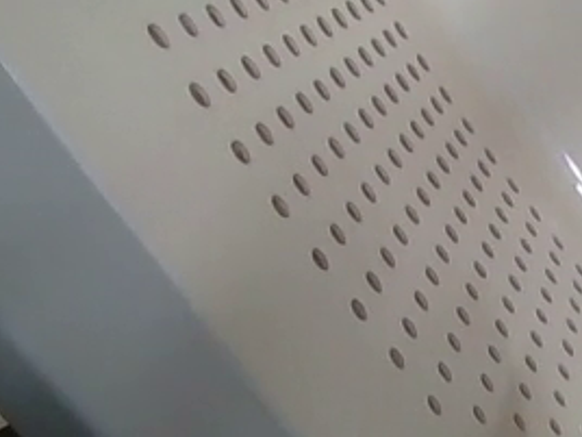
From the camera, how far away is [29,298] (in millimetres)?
78

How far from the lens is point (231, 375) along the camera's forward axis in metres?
0.09

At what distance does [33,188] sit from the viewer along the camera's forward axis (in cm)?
8.1

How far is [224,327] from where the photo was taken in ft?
0.30

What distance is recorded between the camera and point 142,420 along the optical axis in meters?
0.08

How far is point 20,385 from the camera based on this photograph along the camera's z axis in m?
0.08

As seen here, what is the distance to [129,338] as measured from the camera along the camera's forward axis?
0.08 metres

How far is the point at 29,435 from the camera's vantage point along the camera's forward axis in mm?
81

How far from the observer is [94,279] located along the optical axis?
3.25 inches
